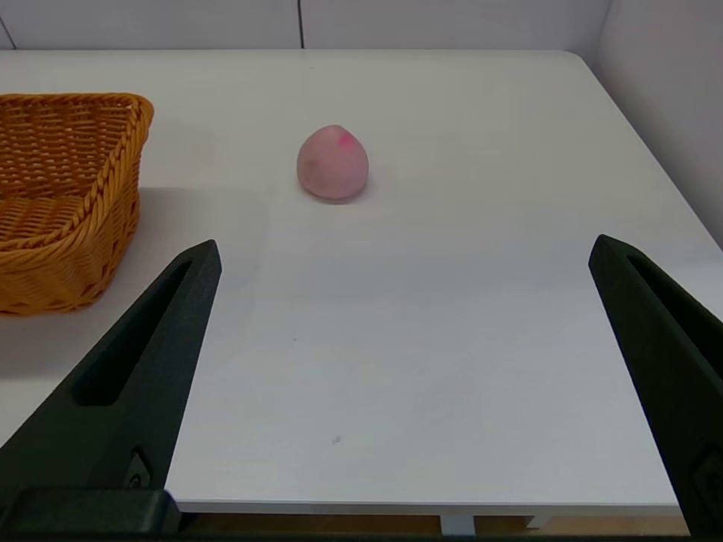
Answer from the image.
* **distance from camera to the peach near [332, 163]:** 391 mm
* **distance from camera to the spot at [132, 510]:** 59 mm
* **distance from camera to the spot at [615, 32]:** 594 mm
